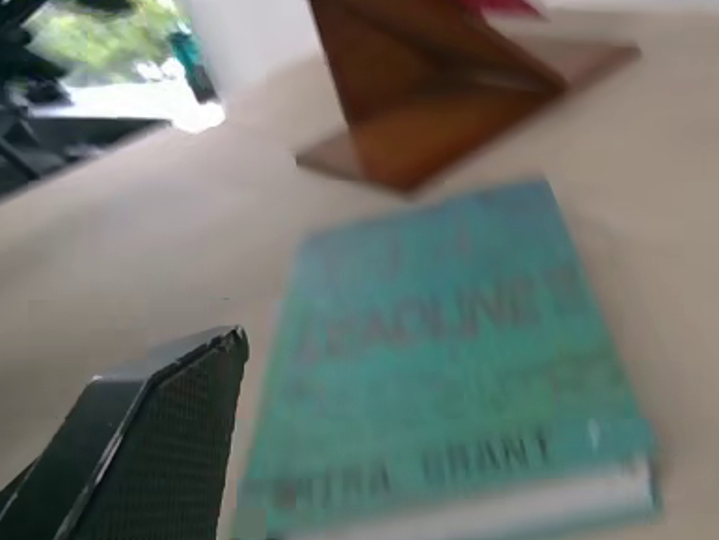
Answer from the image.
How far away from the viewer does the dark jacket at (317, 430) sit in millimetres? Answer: Not in this picture
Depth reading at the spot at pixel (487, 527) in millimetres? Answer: 263
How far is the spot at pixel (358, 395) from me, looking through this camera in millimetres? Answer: 325
